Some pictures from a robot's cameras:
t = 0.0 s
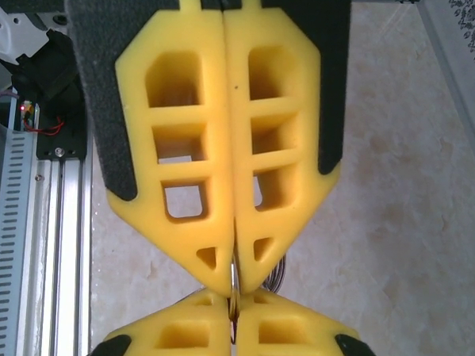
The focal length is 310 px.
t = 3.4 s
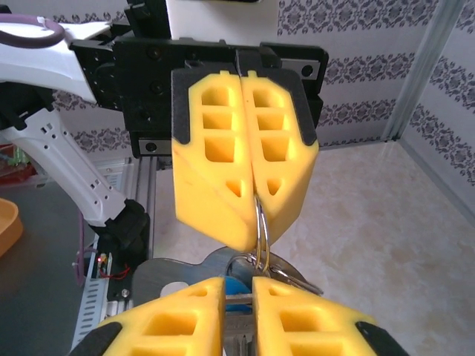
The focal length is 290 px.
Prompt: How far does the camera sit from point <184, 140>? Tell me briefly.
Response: Point <184, 140> lies at roughly 95 mm from the camera.

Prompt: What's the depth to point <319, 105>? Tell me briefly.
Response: The range from the camera to point <319, 105> is 154 mm.

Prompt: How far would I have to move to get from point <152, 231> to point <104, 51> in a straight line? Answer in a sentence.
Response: A string stretched from point <152, 231> to point <104, 51> would measure 484 mm.

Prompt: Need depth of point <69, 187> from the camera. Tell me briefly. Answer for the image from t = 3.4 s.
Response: The depth of point <69, 187> is 442 mm.

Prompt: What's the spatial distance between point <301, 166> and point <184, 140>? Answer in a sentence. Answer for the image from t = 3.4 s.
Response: The segment joining point <301, 166> and point <184, 140> has a length of 39 mm.

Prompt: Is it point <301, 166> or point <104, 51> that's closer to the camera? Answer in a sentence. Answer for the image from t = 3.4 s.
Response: Between point <301, 166> and point <104, 51>, the lens is nearest to point <301, 166>.

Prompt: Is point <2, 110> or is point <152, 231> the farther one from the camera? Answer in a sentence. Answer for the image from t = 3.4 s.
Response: Between point <2, 110> and point <152, 231>, the object deeper in the scene is point <152, 231>.

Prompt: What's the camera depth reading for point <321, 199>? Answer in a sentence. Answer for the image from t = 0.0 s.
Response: From the look of it, point <321, 199> is 73 mm from the camera.

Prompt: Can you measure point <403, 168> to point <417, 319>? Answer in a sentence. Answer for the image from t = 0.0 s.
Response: Taking depth into account, point <403, 168> and point <417, 319> are 257 mm apart.

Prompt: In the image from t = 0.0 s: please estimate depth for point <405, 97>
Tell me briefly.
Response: The camera is separated from point <405, 97> by 635 mm.

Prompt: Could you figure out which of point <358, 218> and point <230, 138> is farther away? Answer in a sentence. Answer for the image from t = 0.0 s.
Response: Seen from the camera, of point <358, 218> and point <230, 138> the further one is point <358, 218>.

